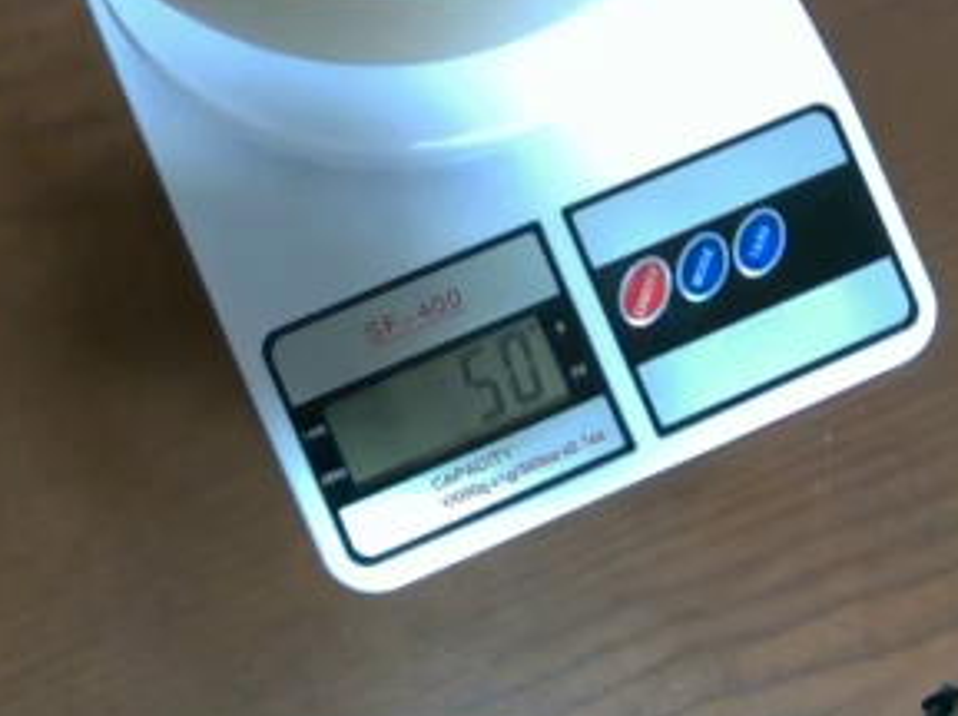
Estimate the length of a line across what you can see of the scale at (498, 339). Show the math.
Actual size ≈ 15.1 cm
Opposite edges: (206, 284), (810, 27)
Size in the image = sqrt((810 - 206)^2 + (284 - 27)^2) = 656 px
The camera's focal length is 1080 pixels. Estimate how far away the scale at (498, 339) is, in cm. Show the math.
Distance from the camera = focal length * actual size / size in the image = 1080 * 15.1 / 656 = 24.9 cm
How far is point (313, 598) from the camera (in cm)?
25.1
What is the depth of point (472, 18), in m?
0.176
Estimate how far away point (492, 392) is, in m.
0.240
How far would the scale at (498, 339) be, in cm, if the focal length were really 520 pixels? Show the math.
Distance from the camera = focal length * actual size / size in the image = 520 * 15.1 / 656 = 12.0 cm
